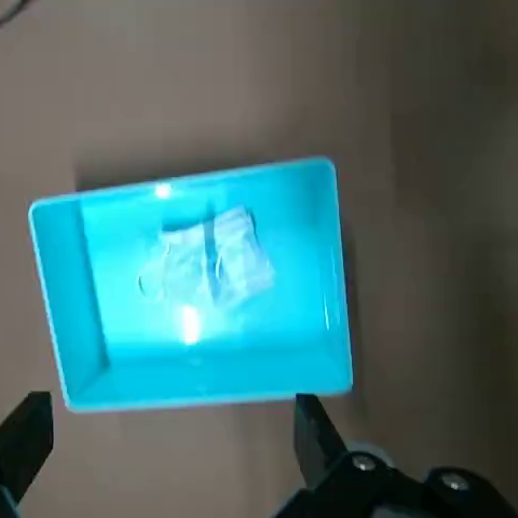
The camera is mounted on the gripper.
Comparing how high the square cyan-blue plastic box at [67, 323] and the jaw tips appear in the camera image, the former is higher.
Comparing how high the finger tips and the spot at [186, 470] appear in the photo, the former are higher.
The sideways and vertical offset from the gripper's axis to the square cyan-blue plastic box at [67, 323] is 150 millimetres to the left and 59 millimetres down.
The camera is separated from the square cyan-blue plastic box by 489 millimetres.
